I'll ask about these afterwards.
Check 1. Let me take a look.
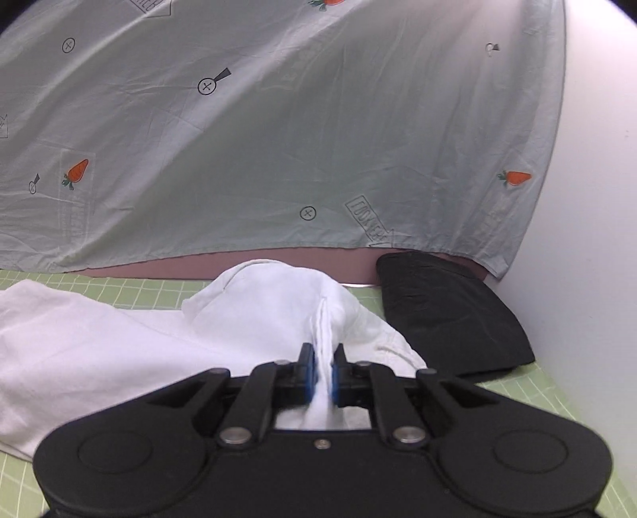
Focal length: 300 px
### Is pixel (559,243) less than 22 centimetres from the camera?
Nope

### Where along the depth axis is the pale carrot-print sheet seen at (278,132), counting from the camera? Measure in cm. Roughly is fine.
41 centimetres

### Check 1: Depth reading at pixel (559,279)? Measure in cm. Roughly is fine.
41 centimetres

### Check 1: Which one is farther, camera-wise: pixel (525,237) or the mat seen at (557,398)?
Pixel (525,237)

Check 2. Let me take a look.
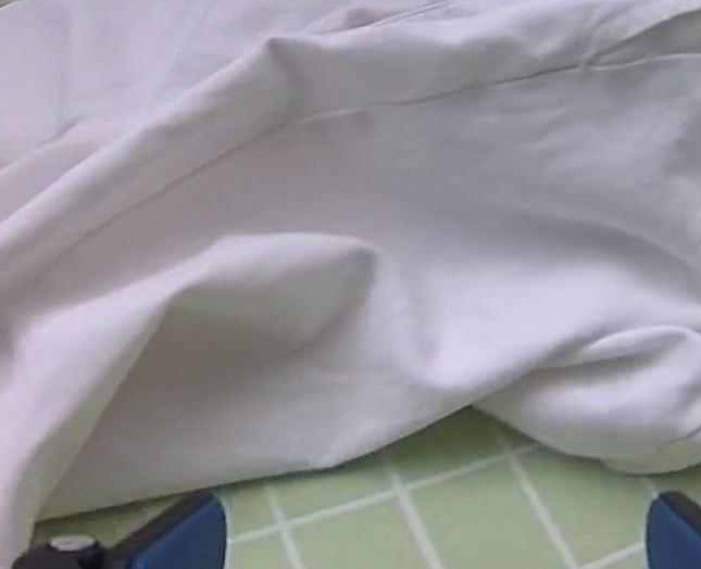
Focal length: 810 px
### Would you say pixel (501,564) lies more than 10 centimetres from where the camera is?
Yep

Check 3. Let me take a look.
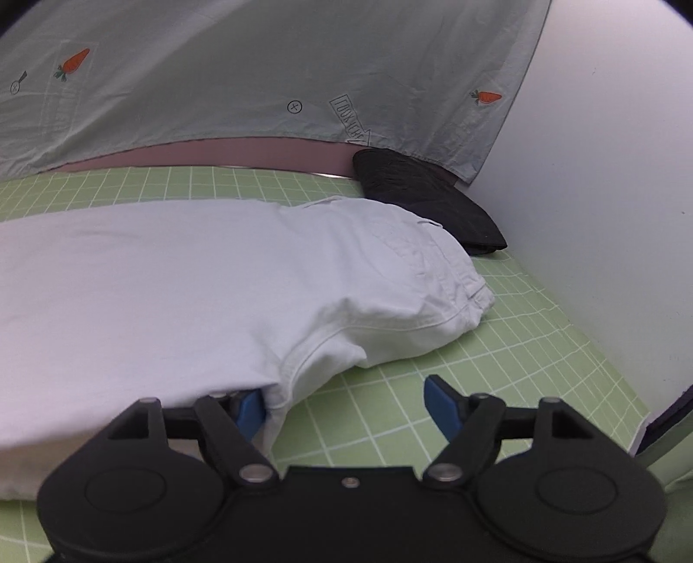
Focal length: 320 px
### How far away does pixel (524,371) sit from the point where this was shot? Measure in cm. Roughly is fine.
34 centimetres

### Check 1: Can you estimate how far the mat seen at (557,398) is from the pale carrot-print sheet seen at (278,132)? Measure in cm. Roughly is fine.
63 centimetres

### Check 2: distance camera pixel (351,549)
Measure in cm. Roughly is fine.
23 centimetres

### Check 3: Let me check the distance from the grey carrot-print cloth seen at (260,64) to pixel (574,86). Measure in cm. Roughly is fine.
58 centimetres

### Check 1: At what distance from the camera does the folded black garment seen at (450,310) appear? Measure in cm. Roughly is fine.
45 centimetres

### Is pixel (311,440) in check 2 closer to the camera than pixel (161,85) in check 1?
Yep

